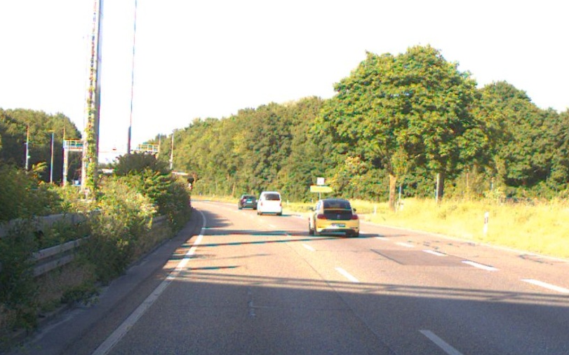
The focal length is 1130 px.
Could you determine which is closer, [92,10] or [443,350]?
[443,350]

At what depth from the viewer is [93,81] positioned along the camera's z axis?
29.8 metres

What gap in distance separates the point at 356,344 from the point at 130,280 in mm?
8422

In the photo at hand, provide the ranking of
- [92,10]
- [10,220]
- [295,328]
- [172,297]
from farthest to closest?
[92,10]
[172,297]
[10,220]
[295,328]

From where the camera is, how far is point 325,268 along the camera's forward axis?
24.2 meters

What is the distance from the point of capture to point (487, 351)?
11.3 metres

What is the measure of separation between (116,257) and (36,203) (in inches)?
231

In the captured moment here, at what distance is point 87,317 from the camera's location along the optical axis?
1391 cm

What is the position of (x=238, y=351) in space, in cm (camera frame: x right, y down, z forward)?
(-46, 163, 1109)

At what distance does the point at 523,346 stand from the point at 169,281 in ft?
30.1

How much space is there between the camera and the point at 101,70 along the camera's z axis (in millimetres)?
30310

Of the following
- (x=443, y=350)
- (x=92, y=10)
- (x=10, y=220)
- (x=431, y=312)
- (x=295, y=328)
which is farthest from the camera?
(x=92, y=10)

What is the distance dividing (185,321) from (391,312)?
9.86 ft

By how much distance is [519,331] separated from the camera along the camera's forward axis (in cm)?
1318

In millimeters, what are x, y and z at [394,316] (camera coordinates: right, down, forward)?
(1429, 1718, 14687)

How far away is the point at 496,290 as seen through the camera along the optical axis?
63.3ft

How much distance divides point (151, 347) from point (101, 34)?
19.8 metres

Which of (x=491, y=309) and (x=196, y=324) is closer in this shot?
(x=196, y=324)

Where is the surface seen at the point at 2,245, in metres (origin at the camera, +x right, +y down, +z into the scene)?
(-3.09, 0.71, 12.44)

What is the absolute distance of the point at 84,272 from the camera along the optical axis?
1705 centimetres

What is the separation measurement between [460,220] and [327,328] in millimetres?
43048

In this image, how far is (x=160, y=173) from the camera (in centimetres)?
4165

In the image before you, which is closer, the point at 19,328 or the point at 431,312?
the point at 19,328
